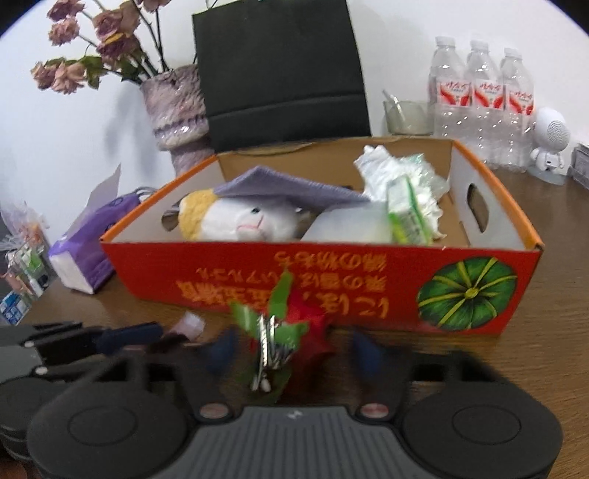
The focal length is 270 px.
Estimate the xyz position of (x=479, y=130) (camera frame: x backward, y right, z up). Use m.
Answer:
(-0.335, 0.302, 0.223)

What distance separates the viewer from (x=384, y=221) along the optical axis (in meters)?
0.182

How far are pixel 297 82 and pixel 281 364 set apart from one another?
0.368 m

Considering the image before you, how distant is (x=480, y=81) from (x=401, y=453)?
48.3 cm

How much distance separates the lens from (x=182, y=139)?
421 mm

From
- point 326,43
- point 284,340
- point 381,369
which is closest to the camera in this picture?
point 381,369

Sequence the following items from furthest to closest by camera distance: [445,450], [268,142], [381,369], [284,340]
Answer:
1. [268,142]
2. [284,340]
3. [381,369]
4. [445,450]

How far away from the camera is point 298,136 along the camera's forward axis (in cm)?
38.1

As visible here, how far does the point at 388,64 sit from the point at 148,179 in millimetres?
649

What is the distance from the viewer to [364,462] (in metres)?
0.040

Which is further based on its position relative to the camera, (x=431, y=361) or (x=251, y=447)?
(x=431, y=361)

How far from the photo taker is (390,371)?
7.3 centimetres

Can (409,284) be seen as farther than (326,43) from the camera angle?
No

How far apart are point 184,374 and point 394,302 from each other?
0.118 metres

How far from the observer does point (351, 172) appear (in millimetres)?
330

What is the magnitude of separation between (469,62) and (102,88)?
0.872 m

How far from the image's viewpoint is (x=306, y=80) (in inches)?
12.68

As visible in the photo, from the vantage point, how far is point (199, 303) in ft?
0.680

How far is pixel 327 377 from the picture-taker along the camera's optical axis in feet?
0.497

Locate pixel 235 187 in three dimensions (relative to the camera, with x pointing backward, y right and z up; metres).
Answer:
(-0.203, -0.047, 0.061)

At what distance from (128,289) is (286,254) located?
0.191 metres

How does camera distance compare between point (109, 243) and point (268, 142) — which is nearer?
point (109, 243)

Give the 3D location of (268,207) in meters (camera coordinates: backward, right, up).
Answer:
(-0.211, -0.022, 0.045)
